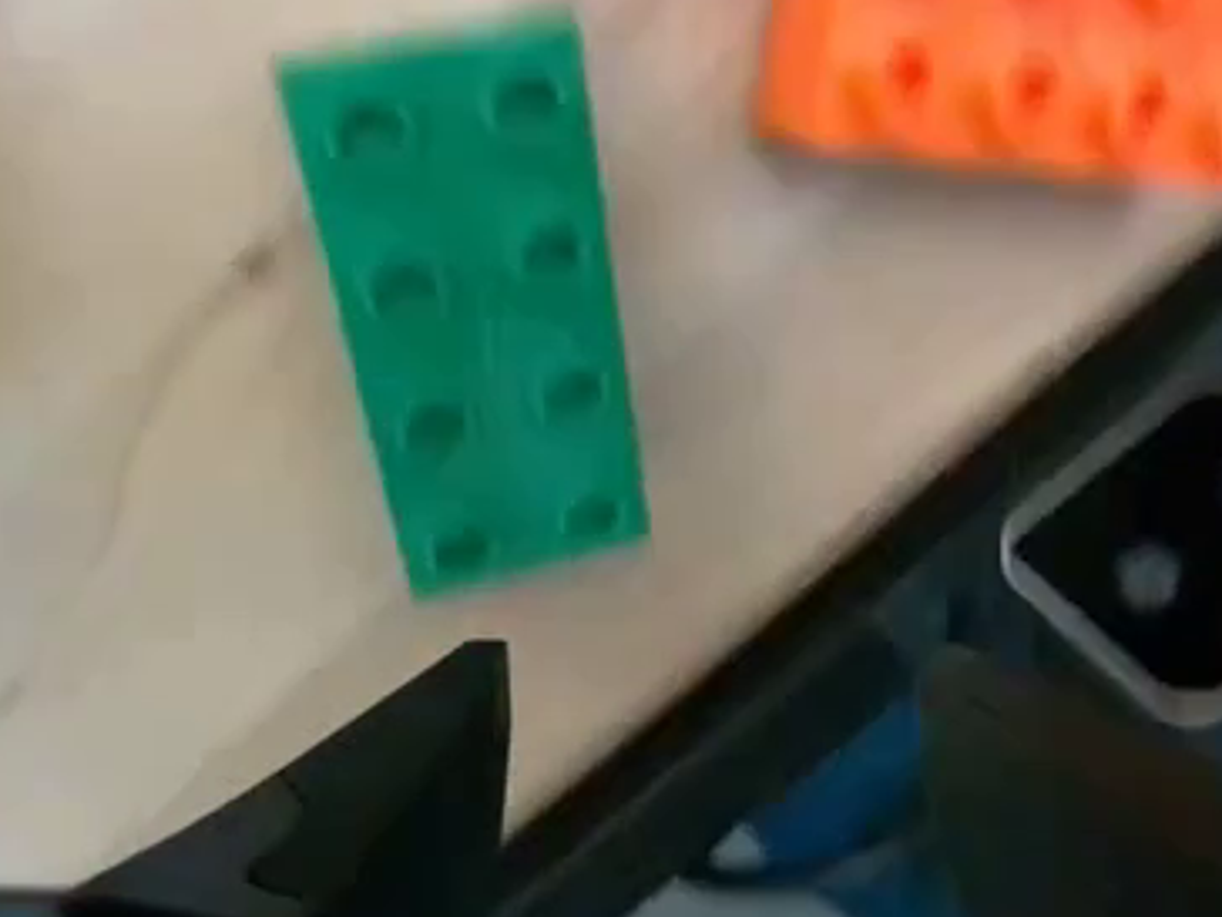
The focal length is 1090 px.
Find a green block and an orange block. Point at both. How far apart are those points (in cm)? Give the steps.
Green block: pixel (441, 122), depth: about 11.4 cm
Orange block: pixel (1022, 28), depth: about 12.2 cm
Gap in the image plane: about 6.6 cm
Depth gap = 12.2 - 11.4 = 0.8 cm
Distance = sqrt(gap in the image plane^2 + depth gap^2) = sqrt(6.6^2 + 0.8^2) = 6.6 cm
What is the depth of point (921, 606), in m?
0.173
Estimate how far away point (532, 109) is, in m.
0.115
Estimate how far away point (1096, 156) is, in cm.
13.0
